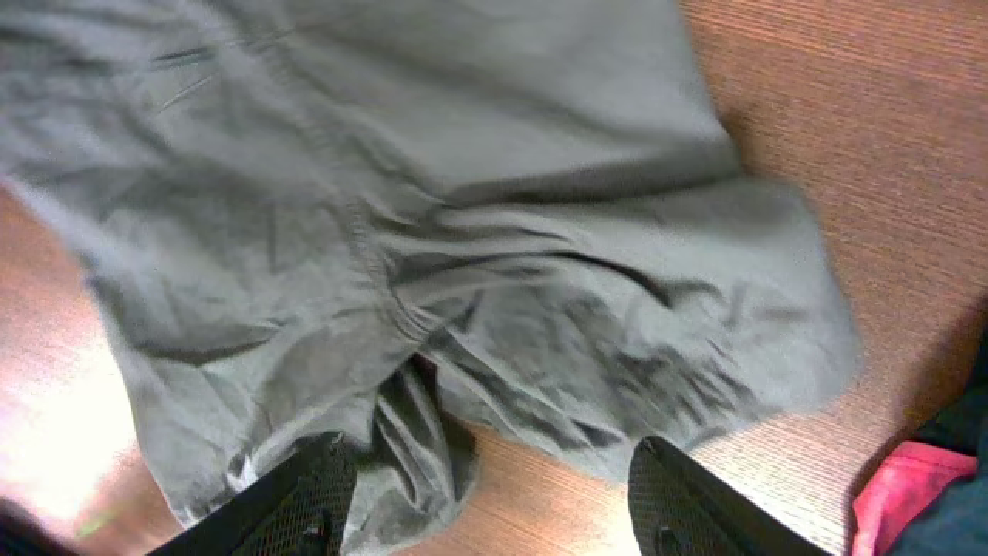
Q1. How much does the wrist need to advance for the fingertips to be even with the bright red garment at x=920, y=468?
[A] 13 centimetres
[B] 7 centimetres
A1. A

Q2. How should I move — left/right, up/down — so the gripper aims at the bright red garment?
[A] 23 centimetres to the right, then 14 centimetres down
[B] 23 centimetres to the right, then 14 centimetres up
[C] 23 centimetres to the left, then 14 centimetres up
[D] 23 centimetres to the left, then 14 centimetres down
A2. A

